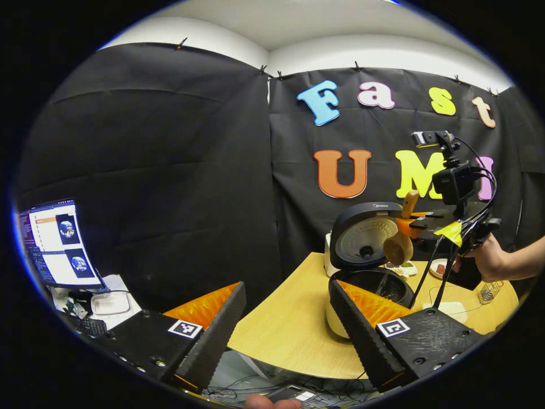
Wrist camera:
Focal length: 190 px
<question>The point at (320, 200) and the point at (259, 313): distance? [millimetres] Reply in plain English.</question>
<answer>A straight line from the point at (320, 200) to the point at (259, 313) would be 726 millimetres long.</answer>
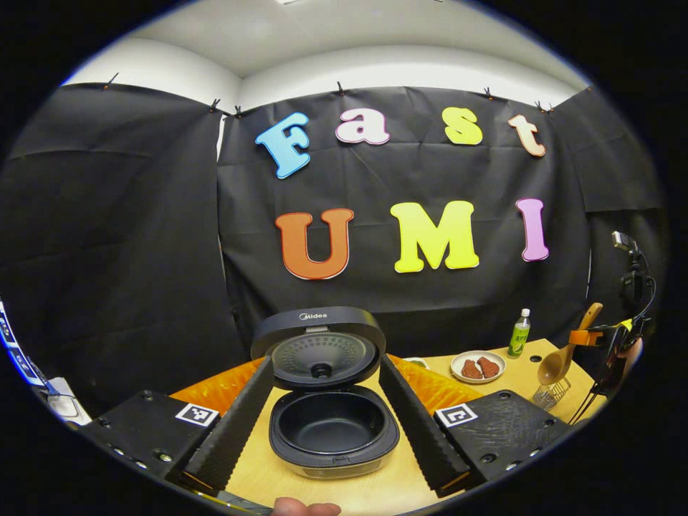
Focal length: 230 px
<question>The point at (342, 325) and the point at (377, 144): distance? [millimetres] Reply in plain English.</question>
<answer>A straight line from the point at (342, 325) to the point at (377, 144) would be 821 millimetres long.</answer>
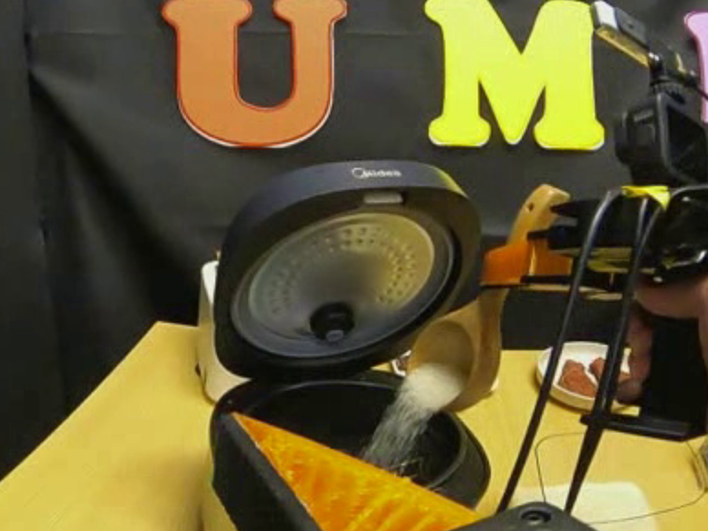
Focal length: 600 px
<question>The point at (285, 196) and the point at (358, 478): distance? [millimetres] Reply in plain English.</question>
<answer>A straight line from the point at (285, 196) to the point at (358, 478) would be 296 millimetres long.</answer>
